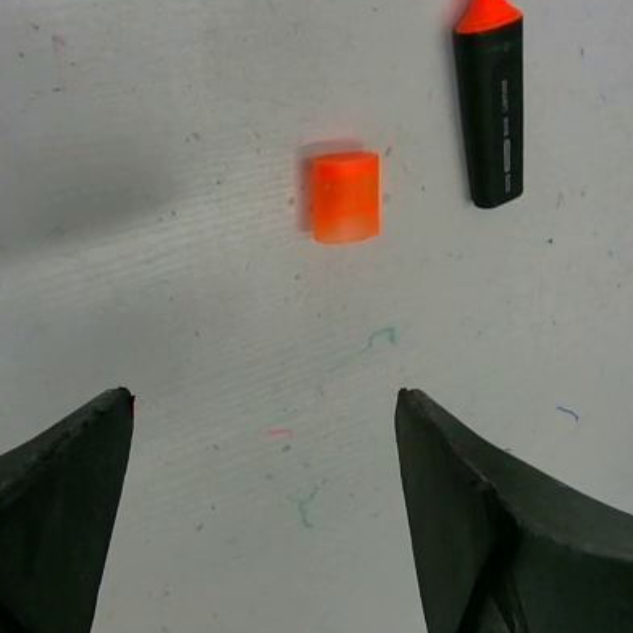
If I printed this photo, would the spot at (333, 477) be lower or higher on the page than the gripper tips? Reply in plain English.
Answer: The spot at (333, 477) is lower in the photo.
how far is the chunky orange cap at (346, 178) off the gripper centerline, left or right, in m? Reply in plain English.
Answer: Roughly 0.023 metres right for the chunky orange cap at (346, 178).
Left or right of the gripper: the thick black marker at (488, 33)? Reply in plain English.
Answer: I'd say right.
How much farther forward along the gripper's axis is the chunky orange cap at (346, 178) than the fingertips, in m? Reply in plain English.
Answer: 0.100 metres forward.
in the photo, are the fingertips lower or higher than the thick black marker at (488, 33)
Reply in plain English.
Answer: The fingertips are lower in the photo.
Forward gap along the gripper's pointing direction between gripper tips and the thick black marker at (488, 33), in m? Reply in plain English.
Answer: Around 0.140 metres forward.
